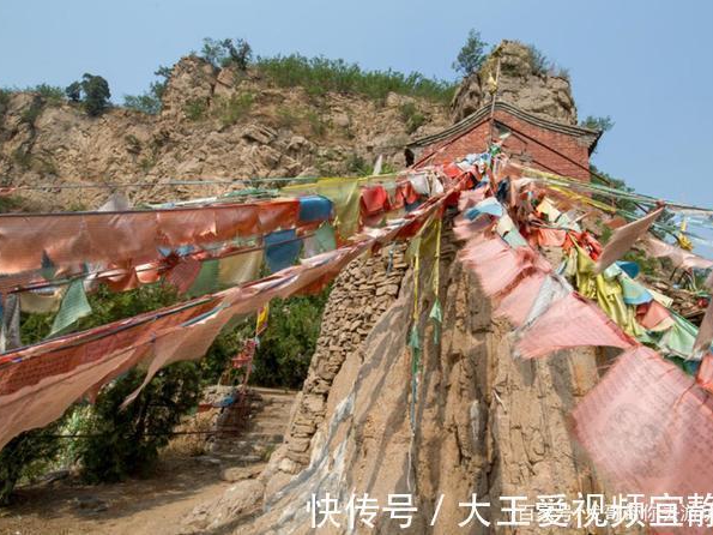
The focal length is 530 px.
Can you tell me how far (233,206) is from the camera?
3.72 m

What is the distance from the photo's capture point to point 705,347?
2413 millimetres

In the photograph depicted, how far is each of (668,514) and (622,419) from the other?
44 centimetres

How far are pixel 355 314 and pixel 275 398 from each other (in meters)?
9.86

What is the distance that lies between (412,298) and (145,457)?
9.62 m

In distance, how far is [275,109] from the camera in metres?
31.7

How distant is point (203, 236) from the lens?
11.9ft

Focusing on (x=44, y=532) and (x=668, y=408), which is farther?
(x=44, y=532)

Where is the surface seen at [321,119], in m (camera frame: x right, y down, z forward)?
(-2.18, -9.26, 32.84)

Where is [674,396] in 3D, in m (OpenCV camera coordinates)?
(1.23, 0.50, 2.07)

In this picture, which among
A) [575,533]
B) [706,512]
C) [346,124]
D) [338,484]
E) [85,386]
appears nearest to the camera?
[706,512]

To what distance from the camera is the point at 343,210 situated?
14.2ft

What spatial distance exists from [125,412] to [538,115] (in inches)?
436

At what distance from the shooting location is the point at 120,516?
9730 millimetres

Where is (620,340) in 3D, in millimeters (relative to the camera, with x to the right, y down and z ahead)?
(1144, 315, 2303)

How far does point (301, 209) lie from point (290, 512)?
184 inches

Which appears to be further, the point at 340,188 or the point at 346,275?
the point at 346,275

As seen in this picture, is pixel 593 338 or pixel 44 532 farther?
pixel 44 532

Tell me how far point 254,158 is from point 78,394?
1063 inches

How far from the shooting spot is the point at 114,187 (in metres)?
3.91

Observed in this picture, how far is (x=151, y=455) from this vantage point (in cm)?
1266

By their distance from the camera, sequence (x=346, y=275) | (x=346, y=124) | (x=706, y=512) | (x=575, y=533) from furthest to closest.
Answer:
1. (x=346, y=124)
2. (x=346, y=275)
3. (x=575, y=533)
4. (x=706, y=512)

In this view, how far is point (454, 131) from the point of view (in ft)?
28.3
